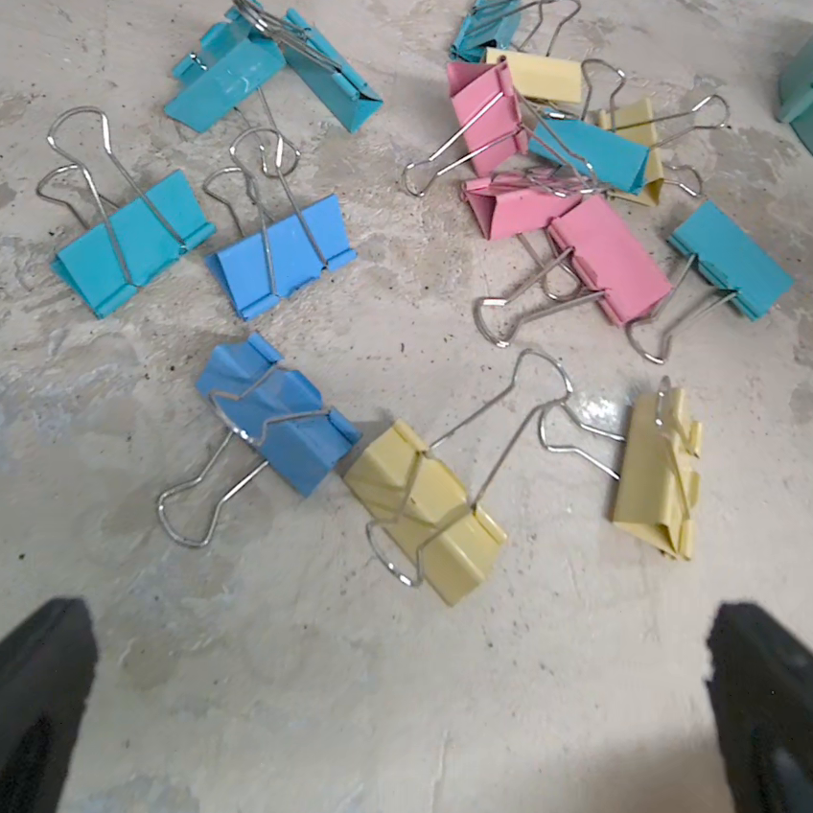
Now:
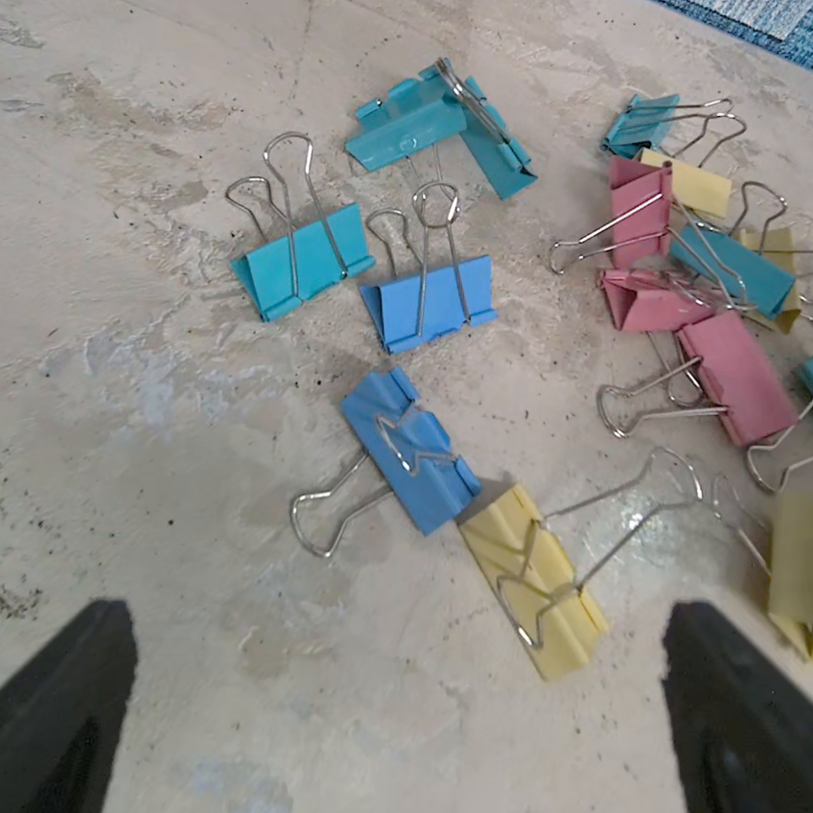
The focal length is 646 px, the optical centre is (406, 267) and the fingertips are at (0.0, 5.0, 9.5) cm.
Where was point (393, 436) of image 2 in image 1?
[251, 406]
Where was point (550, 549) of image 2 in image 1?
[438, 476]
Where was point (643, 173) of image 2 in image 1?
[480, 73]
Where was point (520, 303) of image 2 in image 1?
[382, 235]
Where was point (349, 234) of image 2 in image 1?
[178, 204]
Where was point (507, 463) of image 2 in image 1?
[387, 401]
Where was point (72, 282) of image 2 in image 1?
out of view
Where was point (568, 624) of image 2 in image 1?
[459, 545]
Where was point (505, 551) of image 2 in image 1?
[389, 491]
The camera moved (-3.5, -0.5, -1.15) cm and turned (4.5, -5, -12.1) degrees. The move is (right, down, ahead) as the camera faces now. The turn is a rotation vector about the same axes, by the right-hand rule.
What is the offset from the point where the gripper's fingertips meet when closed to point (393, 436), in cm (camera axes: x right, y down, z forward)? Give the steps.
Match in image 1: (251, 406)
Lens distortion: small
With the camera's turn undone = (251, 406) rotated by (-4.5, 5, 12.1) degrees = (276, 427)
Shift in x = 276 - 393 = -117 px
Pixels from centre = 276 - 406 = -130 px
Depth = (focal length · move right - pixels from centre · move ahead) / shift = (646 · (-3.5) - (-130) · (-1.15)) / (-117) = (-2261 - 149.5) / (-117) = -2410.5 / (-117) = 20.6 cm
Right of the camera ≈ -0.4 cm
Down from the camera ≈ 5.1 cm
Offset = (right, down, depth) - fingertips = (-0.4, 5.1, 20.6) - (0.0, 5.0, 9.5) = (-0.4, 0.1, 11.1) cm
Would the fingertips close on that exact spot? no
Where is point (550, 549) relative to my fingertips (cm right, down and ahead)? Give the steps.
Match in image 1: (438, 476)
Lens distortion: small
With the camera's turn undone = (438, 476) rotated by (-4.5, 5, 12.1) degrees = (445, 543)
Shift in x = 445 - 550 = -105 px
Pixels from centre = 445 - 406 = 39 px
Depth = (focal length · move right - pixels from centre · move ahead) / shift = (646 · (-3.5) - 39 · (-1.15)) / (-105) = (-2261 - (-44.85)) / (-105) = -2216.15 / (-105) = 21.1 cm
Right of the camera ≈ 4.7 cm
Down from the camera ≈ 8.7 cm
Offset = (right, down, depth) - fingertips = (4.7, 8.7, 21.1) - (0.0, 5.0, 9.5) = (4.7, 3.7, 11.6) cm
Would the fingertips close on that exact spot? no
